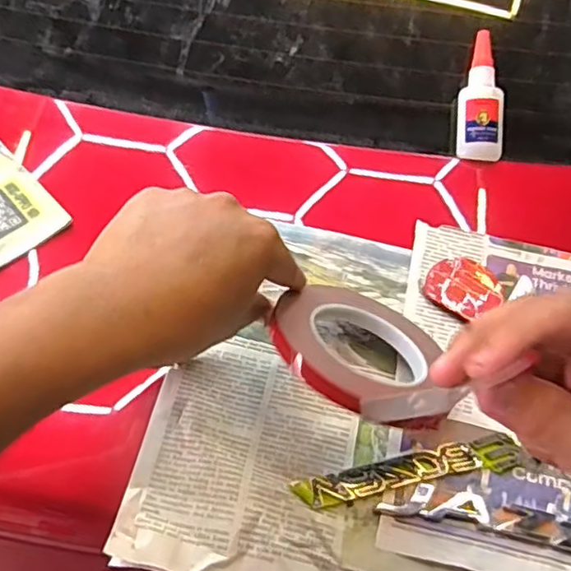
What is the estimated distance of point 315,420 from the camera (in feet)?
1.303

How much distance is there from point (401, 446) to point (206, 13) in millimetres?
424

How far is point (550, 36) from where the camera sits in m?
0.588

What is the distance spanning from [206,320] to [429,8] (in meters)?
0.424

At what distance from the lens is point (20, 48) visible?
56.8 centimetres

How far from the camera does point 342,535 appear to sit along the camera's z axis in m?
0.353

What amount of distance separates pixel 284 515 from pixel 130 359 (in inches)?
5.55

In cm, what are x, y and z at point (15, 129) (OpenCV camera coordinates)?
(-23.5, -13.5, 52.6)

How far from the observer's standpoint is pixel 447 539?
358 millimetres

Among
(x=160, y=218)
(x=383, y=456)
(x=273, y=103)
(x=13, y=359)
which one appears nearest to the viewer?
(x=13, y=359)

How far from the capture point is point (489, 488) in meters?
0.382

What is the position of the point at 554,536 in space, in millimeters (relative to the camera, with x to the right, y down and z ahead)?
(163, 151, 368)

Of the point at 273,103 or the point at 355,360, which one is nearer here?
the point at 355,360

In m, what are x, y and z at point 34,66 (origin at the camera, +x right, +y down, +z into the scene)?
(-0.233, -0.204, 0.566)

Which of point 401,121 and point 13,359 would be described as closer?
point 13,359

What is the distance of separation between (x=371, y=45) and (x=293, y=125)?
4.17 inches

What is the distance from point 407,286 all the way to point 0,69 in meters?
0.422

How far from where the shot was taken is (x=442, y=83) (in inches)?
22.25

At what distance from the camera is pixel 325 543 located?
13.68 inches

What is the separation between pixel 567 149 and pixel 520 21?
12.8 cm

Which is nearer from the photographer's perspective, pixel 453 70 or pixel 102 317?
pixel 102 317

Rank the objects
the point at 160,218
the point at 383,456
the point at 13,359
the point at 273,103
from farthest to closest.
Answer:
1. the point at 273,103
2. the point at 383,456
3. the point at 160,218
4. the point at 13,359

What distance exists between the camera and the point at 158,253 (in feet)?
0.985
